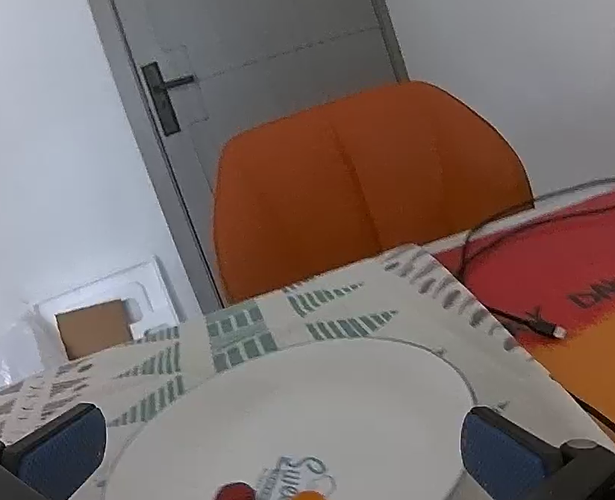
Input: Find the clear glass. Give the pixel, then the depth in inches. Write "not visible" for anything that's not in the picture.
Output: not visible
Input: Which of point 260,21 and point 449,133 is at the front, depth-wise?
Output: Point 449,133.
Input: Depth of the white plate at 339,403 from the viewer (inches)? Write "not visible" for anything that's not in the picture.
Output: Around 12.5in.
